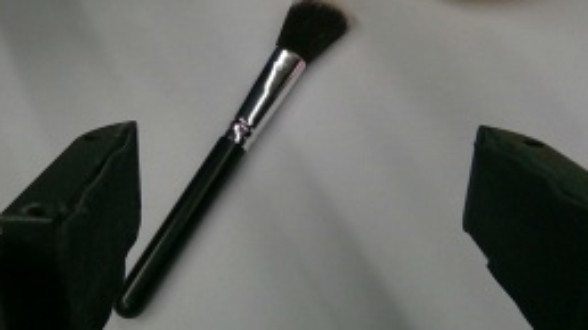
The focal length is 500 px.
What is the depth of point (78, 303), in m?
0.072
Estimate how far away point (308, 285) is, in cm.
17.9
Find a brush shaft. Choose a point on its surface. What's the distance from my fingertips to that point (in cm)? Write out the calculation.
Where the fingertips would meet: at (294, 144), depth ≈ 11.2 cm
Brush shaft: at (165, 246), depth ≈ 18.3 cm
Ahead = object depth - fingertip depth = 18.3 - 11.2 = 7.1 cm
Right of the fingertips ≈ -4.2 cm
Down from the fingertips ≈ 4.2 cm
Total distance = √(ahead² + right² + down²) = √(7.1² + (-4.2)² + 4.2²) = 9.3 cm
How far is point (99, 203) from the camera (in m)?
0.078
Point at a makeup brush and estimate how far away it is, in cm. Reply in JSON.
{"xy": [317, 21], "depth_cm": 21.3}
